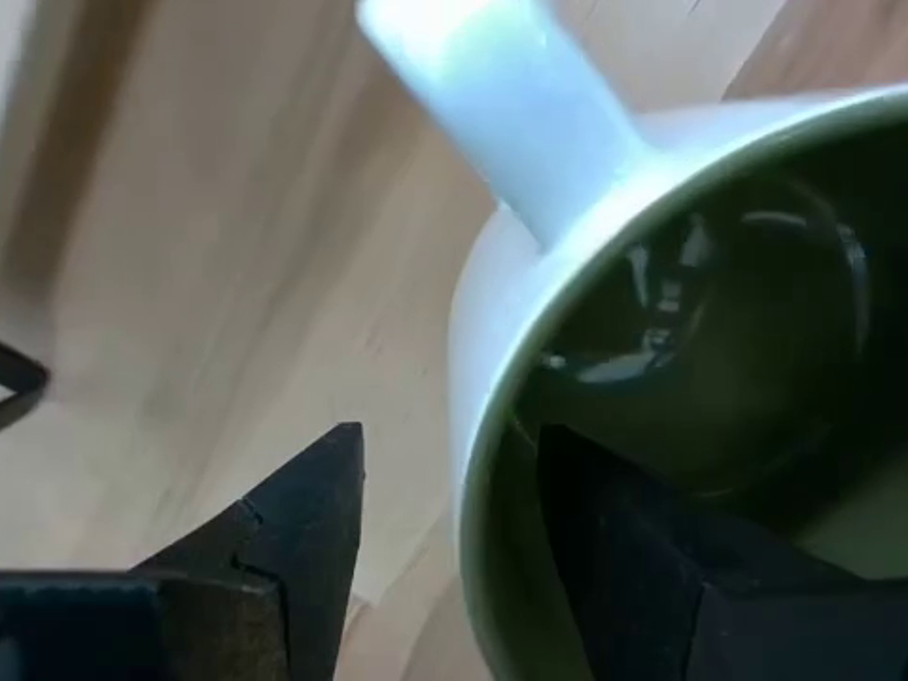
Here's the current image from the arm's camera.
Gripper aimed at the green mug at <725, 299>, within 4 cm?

no

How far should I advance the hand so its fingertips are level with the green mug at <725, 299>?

36 mm along the approach axis.

